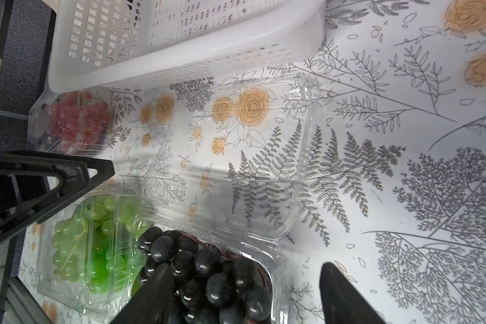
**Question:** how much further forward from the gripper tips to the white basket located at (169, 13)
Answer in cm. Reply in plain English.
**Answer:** Projected onto the approach axis, the distance from the fingertips to the white basket located at (169, 13) comes to 32.0 centimetres.

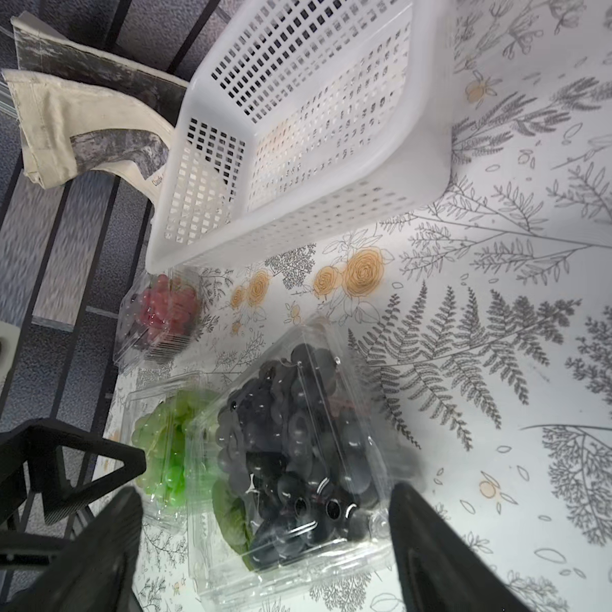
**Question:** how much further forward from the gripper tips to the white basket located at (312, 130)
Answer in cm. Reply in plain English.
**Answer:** Projected onto the approach axis, the distance from the fingertips to the white basket located at (312, 130) comes to 36.4 centimetres.

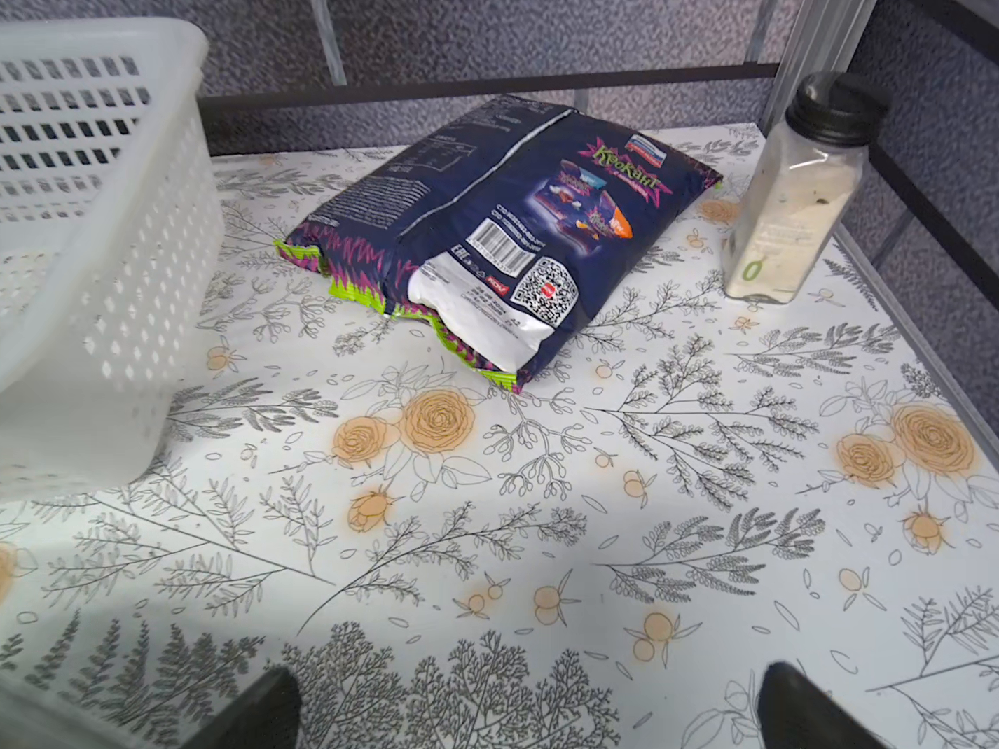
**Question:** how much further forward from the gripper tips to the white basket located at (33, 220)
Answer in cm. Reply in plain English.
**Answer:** Projected onto the approach axis, the distance from the fingertips to the white basket located at (33, 220) comes to 28.2 centimetres.

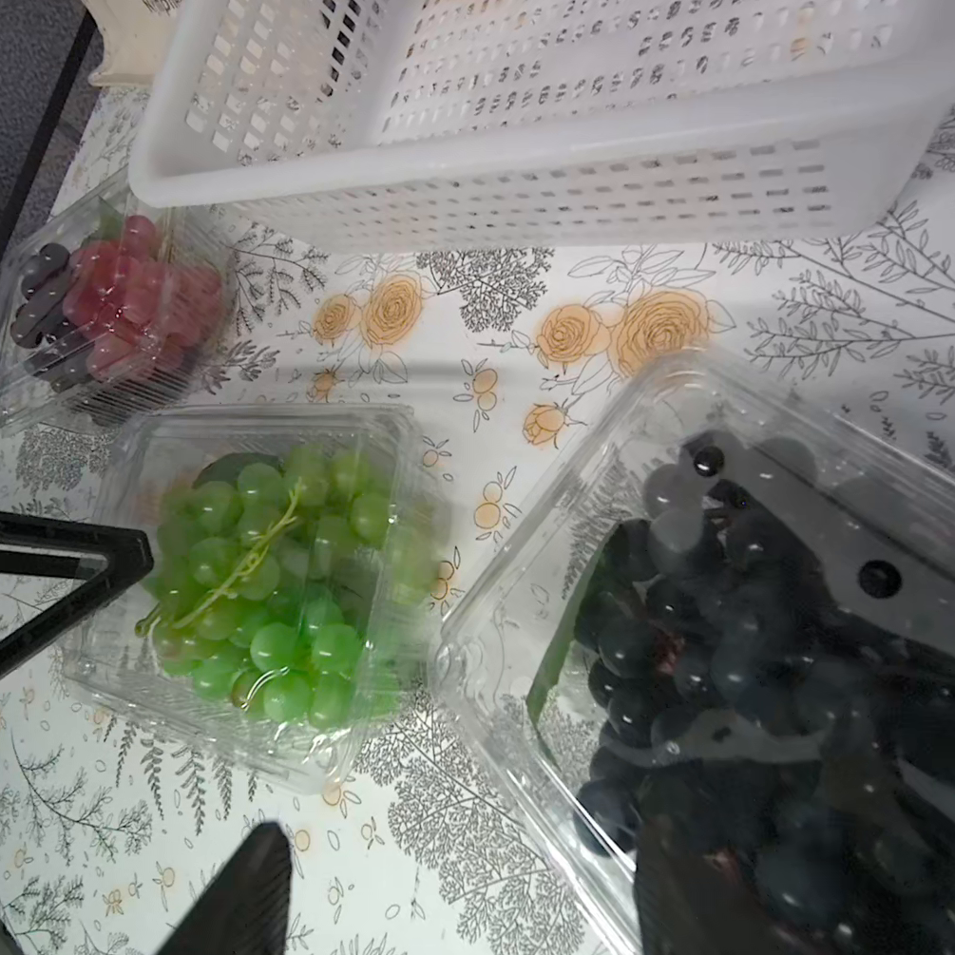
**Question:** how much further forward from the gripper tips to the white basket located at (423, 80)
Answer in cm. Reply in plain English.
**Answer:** Projected onto the approach axis, the distance from the fingertips to the white basket located at (423, 80) comes to 37.1 centimetres.

